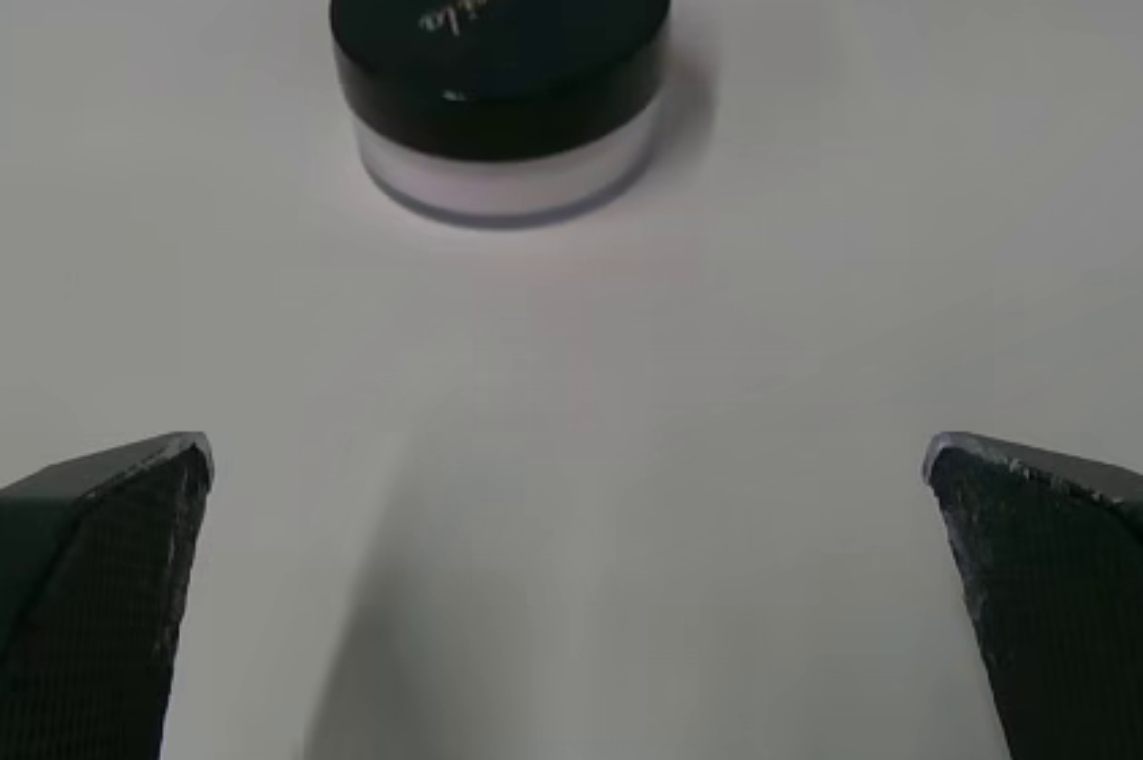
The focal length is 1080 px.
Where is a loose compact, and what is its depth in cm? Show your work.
Position in the image: (503, 58)
Edge pixels: (338, 63), (666, 63)
Size in the image = 666 − 338 = 328 px
Real size ≈ 5.0 cm
Distance from the camera = focal length × real size / size in the image = 1080 × 5.0 / 328 = 16.5 cm
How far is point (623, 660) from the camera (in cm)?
12.2
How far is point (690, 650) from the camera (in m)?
0.121
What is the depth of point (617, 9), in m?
0.164
